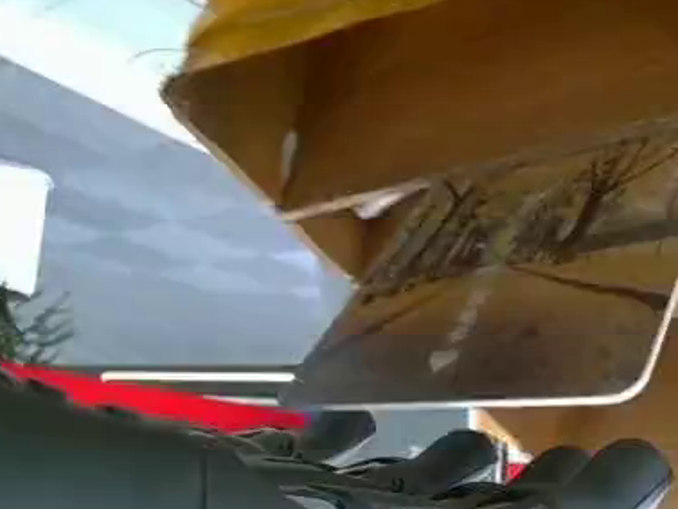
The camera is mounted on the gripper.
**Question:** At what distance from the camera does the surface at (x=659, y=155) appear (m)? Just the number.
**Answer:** 0.099

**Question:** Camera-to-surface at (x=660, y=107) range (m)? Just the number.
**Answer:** 0.103

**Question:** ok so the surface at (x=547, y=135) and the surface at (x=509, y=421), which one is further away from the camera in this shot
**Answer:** surface at (x=509, y=421)

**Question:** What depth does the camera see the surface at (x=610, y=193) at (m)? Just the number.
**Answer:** 0.099

